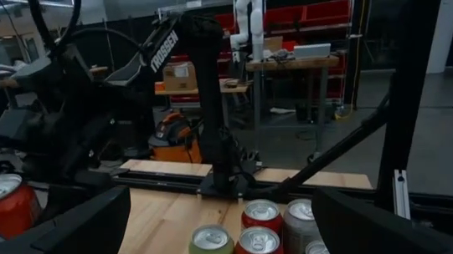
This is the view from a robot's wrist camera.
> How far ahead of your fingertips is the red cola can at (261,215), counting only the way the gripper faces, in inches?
About 10.2in.
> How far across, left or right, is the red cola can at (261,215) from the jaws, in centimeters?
Best guess: 8.4cm right.
